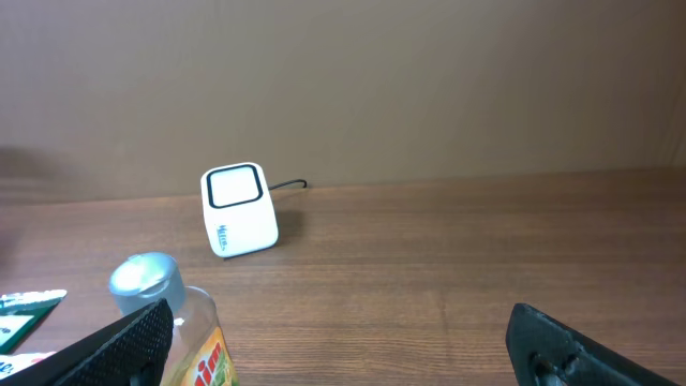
What's the along-axis gap between the gripper tips and the yellow bottle?
A. 3.0 cm B. 25.1 cm C. 6.2 cm D. 12.4 cm
C
What's the forward offset of the white scanner from the fingertips along the tool axis?
A. 5.6 cm B. 18.1 cm C. 10.1 cm D. 32.5 cm
D
How far apart sideways are the gripper tips and the yellow bottle, and in what direction?
A. 9.4 cm to the left B. 9.4 cm to the right
A
Should the TCP slide left or right to align with the white scanner?
A. right B. left
B
